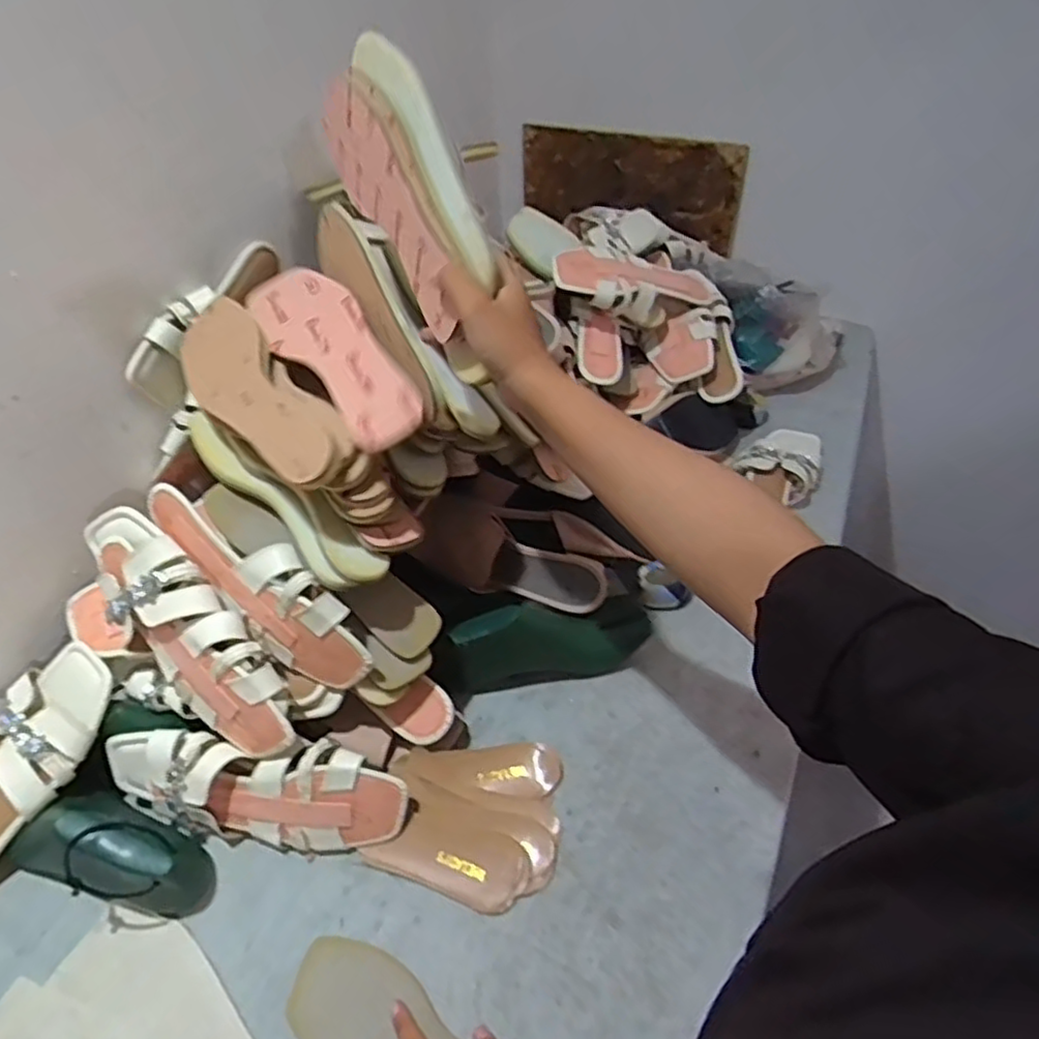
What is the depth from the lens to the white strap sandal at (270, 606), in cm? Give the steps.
Edges: (160, 484), (360, 682)
Physical size across the view ~ 25.1 cm
Apparent size = sqrt((360 - 160)**2 + (682 - 484)**2) = 281 px
Focal length ~ 680 px
Depth = focal length * physical size / apparent size = 680 * 25.1 / 281 = 60.7 cm
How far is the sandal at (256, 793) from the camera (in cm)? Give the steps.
Edges: (113, 779), (409, 803)
Physical size across the view ~ 27.5 cm
Apparent size = sqrt((409 - 113)**2 + (803 - 779)**2) = 297 px
Depth = focal length * physical size / apparent size = 680 * 27.5 / 297 = 63.0 cm
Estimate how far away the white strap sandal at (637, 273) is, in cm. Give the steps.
Edges: (553, 263), (721, 298)
Physical size across the view ~ 22.9 cm
Apparent size = sqrt((721 - 553)**2 + (298 - 263)**2) = 172 px
Depth = focal length * physical size / apparent size = 680 * 22.9 / 172 = 90.5 cm
